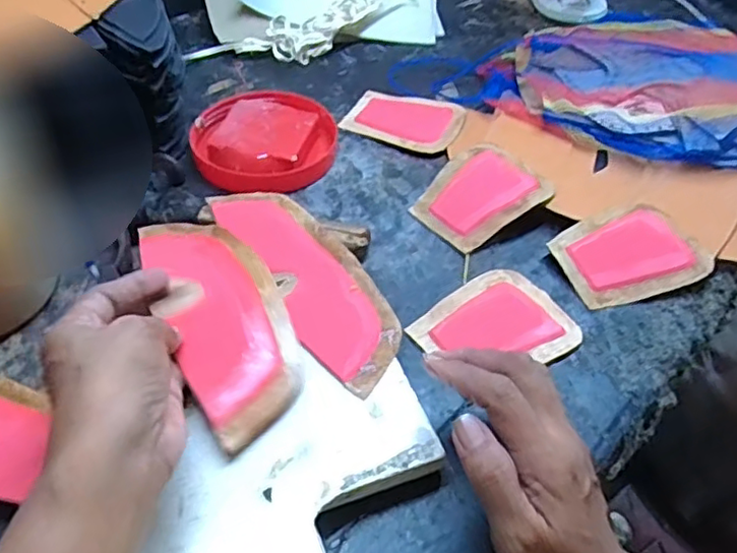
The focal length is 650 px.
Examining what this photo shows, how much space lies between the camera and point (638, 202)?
51.3 centimetres

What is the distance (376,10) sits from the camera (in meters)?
0.700

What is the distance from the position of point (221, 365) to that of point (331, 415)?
0.067 m

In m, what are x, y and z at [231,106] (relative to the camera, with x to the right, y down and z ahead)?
(-0.119, -0.148, 0.566)

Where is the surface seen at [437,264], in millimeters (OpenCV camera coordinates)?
(51, -9, 480)

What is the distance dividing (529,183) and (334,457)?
277 millimetres

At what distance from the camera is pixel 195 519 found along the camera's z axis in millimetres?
321

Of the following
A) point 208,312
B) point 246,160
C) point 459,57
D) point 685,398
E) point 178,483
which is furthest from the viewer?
point 685,398

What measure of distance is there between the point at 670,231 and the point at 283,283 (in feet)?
0.947

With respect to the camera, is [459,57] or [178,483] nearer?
[178,483]

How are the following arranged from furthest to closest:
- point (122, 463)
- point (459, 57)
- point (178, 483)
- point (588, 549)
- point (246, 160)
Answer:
point (459, 57)
point (246, 160)
point (178, 483)
point (588, 549)
point (122, 463)

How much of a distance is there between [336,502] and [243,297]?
0.433 ft

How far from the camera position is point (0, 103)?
1.291ft

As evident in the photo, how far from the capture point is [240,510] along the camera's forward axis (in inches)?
12.78

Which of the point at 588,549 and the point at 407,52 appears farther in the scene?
the point at 407,52

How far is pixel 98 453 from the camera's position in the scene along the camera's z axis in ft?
0.845

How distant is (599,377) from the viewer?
41.6cm

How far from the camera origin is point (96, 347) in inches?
11.41

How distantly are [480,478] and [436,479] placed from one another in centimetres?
7.0

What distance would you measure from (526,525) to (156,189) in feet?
1.157

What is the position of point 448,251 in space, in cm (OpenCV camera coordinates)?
(6.0, -1.9, 48.8)

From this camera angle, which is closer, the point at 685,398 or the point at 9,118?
the point at 9,118

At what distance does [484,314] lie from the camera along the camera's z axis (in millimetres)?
443
